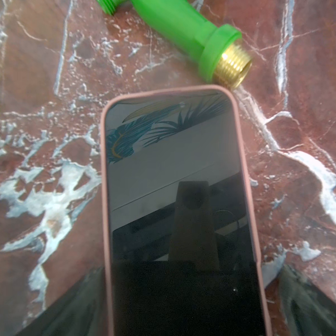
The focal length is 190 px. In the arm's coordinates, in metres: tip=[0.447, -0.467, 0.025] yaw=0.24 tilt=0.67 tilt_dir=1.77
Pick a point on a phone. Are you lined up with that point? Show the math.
Phone: at (179, 186)
Spot straight below the gripper: (191, 273)
Offset right in the picture ≈ -0.007 m
Offset up in the picture ≈ 0.041 m
Picture right, in the arm's axes = (cos(yaw), sin(yaw)) = (cos(0.24), sin(0.24)) = (0.971, 0.238)
Picture up, in the arm's axes = (-sin(yaw), cos(yaw)) = (-0.238, 0.971)
Move = offset right * picture right + offset up * picture up = -0.007 * (0.971, 0.238) + 0.041 * (-0.238, 0.971) = (-0.017, 0.038) m
Target = tip + move = (0.447, -0.467) + (-0.017, 0.038) = (0.430, -0.429) m
Distance to move = sqrt((-0.017)^2 + 0.038^2) = 0.042 m
Lined up (within 0.02 m)? 0.042 >= 0.02, so no
